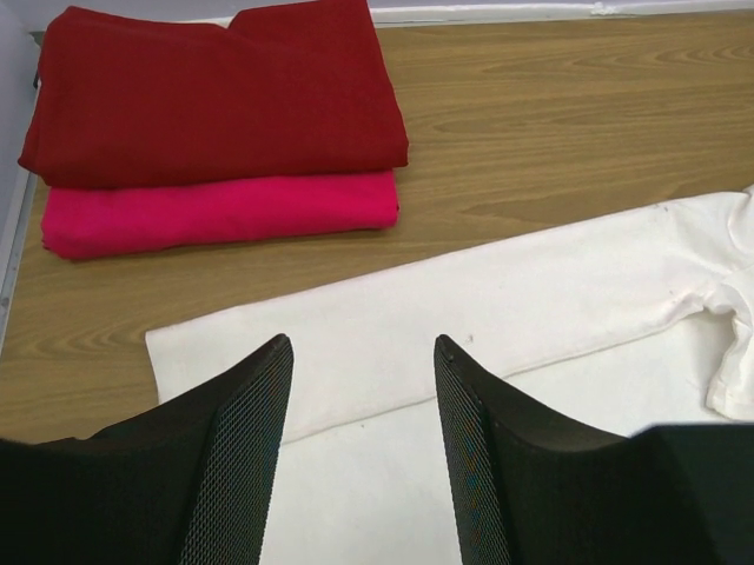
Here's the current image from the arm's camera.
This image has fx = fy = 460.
Panning which way, right or left, would bring the folded pink shirt at pixel x=225, y=212 through the centre of the view before it exits?
left

In an upside-down mirrored copy of this picture, flipped only top to bottom, which half holds the part of the folded dark red shirt at pixel x=212, y=94: right or left?
left

Swinging the camera left or right: which one points it more away from the folded dark red shirt at pixel x=212, y=94?
right

If the folded pink shirt at pixel x=225, y=212 were pushed sideways toward the image's middle, would it go left or right?
right

